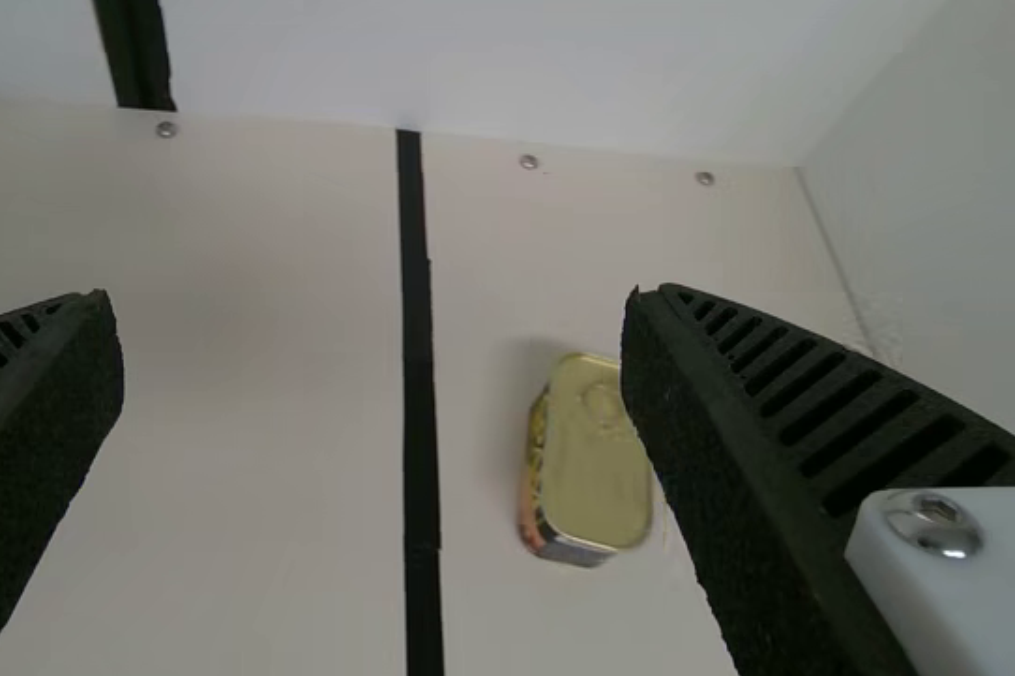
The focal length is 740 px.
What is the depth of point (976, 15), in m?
0.44
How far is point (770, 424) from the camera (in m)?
0.08
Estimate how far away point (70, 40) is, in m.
0.46
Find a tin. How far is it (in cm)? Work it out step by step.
Location: (590, 457)
Opposite edges: (585, 356), (585, 566)
Size in the image = 566 − 356 = 210 px
True size ≈ 10.6 cm
Distance = focal length × true size ÷ size in the image = 740 × 10.6 ÷ 210 = 37.4 cm
